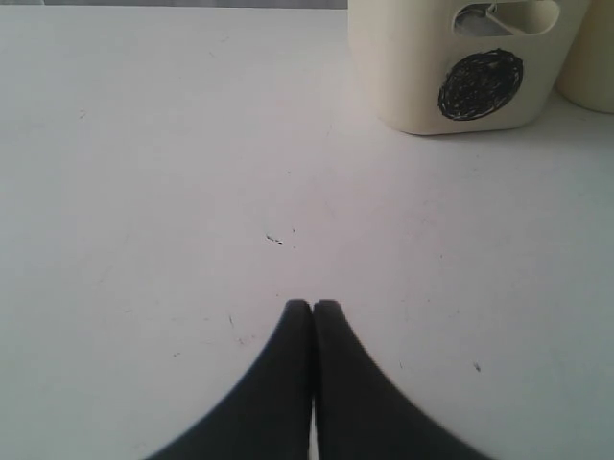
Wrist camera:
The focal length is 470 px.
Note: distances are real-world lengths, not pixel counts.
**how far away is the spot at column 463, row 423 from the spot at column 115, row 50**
approx. 55.6 centimeters

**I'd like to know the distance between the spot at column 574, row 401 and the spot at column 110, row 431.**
approx. 22.7 centimeters

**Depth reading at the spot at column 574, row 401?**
approx. 23.7 centimeters

